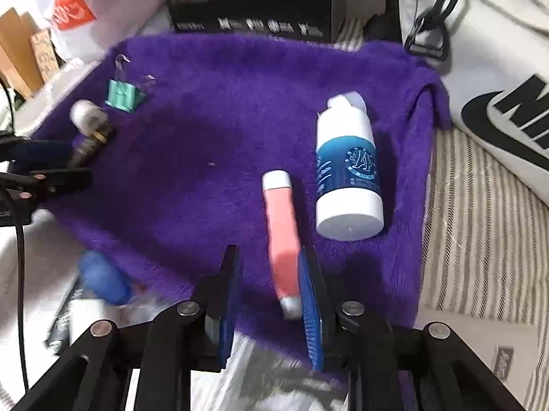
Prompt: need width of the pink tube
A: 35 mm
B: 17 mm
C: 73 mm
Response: B

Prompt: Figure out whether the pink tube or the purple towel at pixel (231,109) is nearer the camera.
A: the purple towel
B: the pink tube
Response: B

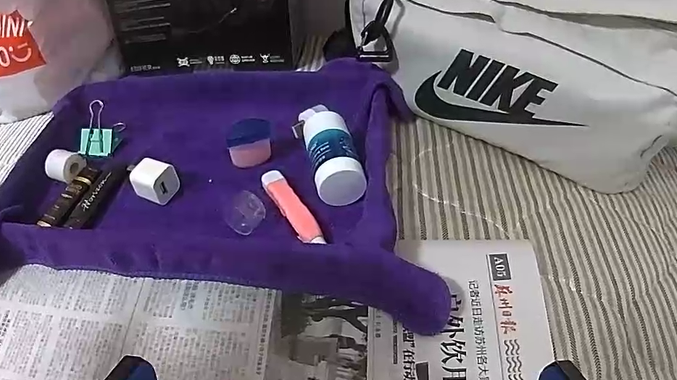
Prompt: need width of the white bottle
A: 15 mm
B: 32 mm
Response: B

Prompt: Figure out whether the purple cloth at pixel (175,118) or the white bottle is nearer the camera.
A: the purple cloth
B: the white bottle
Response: B

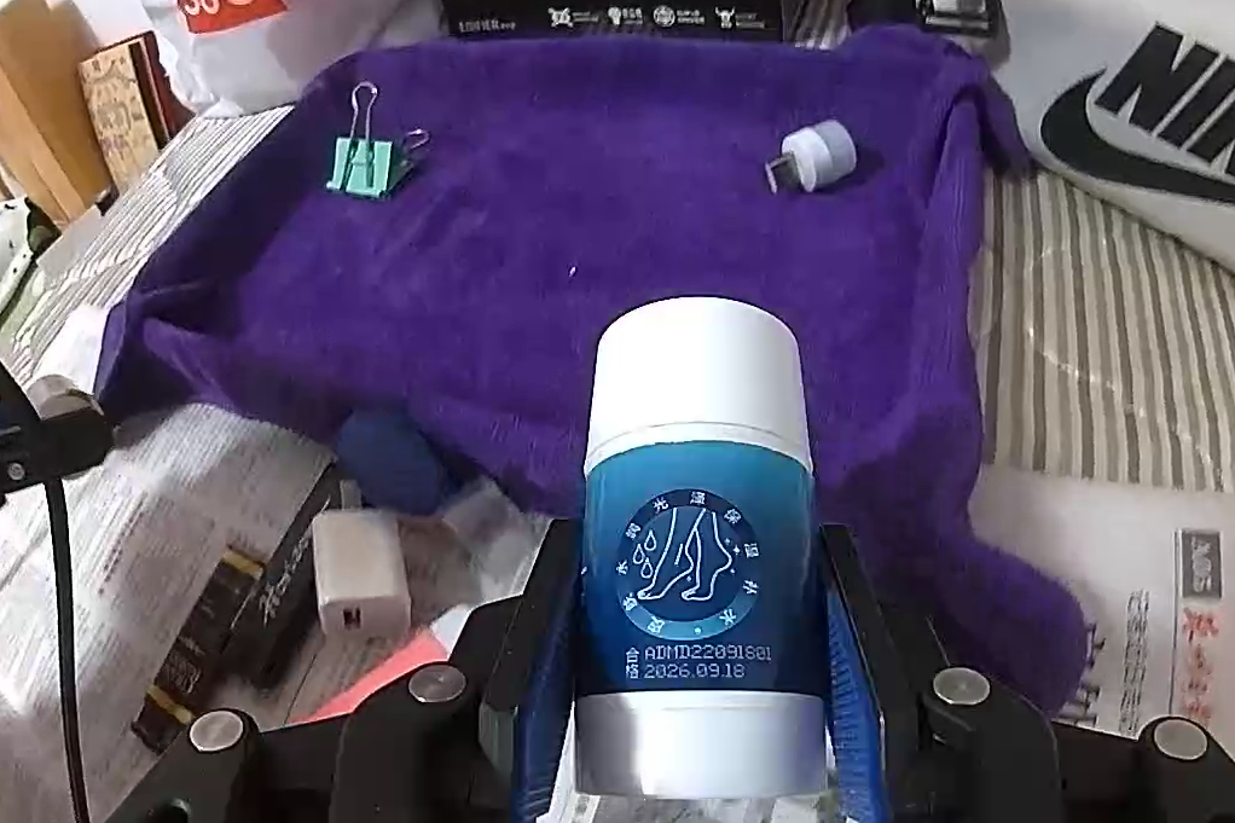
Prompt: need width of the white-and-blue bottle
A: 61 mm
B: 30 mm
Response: B

